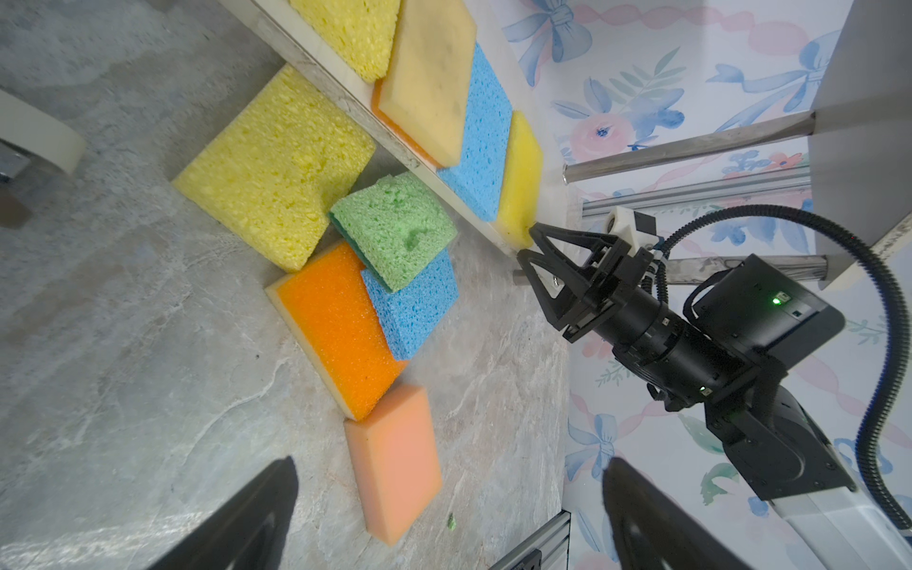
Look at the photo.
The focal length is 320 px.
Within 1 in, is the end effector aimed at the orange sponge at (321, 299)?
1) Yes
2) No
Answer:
2
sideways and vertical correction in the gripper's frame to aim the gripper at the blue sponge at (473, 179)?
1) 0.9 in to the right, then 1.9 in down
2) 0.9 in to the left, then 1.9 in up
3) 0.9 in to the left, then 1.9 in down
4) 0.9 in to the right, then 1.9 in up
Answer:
4
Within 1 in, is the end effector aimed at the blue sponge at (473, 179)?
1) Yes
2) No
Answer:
2
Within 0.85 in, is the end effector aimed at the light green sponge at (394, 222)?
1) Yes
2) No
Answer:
2
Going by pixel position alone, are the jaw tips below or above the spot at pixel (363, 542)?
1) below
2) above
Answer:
2
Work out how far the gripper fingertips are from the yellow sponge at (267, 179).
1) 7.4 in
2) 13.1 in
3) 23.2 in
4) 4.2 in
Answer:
1
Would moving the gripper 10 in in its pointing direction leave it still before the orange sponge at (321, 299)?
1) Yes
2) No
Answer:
2
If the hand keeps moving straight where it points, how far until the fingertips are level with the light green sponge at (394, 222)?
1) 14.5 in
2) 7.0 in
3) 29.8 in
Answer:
2
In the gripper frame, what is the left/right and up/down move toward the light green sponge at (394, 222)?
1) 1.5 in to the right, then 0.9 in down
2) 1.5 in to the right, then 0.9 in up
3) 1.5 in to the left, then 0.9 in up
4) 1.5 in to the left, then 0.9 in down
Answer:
3
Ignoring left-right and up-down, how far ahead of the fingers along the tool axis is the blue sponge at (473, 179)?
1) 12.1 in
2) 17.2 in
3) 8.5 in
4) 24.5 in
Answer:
3
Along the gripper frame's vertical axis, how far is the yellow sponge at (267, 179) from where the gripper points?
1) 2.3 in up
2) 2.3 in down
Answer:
1
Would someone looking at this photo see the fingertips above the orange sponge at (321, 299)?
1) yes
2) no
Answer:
2
